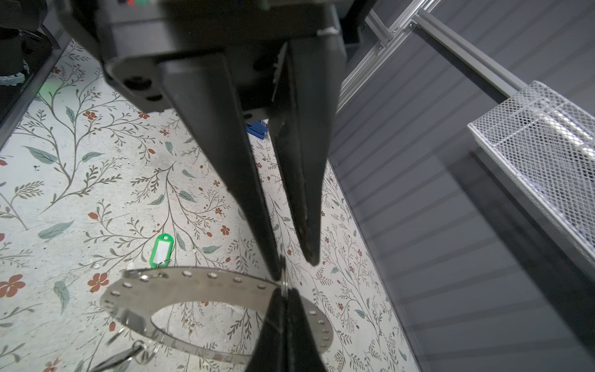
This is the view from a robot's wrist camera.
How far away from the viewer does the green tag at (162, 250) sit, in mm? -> 288 mm, roughly.
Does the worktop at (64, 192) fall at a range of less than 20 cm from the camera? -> No
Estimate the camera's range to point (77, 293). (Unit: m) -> Point (77, 293) sits about 0.219 m away.
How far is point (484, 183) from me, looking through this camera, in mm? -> Roughly 469 mm from the viewpoint.
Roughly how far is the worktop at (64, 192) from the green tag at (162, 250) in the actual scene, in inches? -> About 5.2 in apart.
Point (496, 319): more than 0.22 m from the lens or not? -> Yes
